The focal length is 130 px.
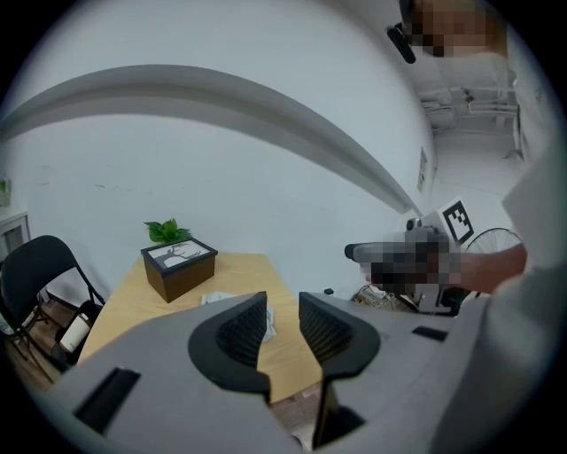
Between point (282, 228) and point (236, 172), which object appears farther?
point (282, 228)

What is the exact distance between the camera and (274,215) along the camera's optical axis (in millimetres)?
725

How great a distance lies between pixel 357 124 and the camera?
1.964ft

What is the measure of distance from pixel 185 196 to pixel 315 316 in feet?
2.181

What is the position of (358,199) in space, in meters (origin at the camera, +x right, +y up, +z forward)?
(0.599, 0.222, 0.985)

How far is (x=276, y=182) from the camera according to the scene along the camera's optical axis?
67.6cm

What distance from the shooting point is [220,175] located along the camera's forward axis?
1.820 ft

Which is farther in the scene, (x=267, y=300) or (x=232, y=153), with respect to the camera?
(x=232, y=153)

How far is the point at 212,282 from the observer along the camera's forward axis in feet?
1.424

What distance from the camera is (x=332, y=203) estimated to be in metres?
0.876

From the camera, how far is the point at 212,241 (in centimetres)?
62.3

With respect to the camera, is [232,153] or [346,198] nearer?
[232,153]

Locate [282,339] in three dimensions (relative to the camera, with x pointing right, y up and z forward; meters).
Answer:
(-0.004, -0.299, 0.297)

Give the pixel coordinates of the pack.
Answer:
[215,299]

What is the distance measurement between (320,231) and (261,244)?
0.410 metres

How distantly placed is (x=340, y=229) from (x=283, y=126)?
31.21 inches

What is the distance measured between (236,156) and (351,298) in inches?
73.75

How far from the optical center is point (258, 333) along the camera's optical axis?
9.1 cm
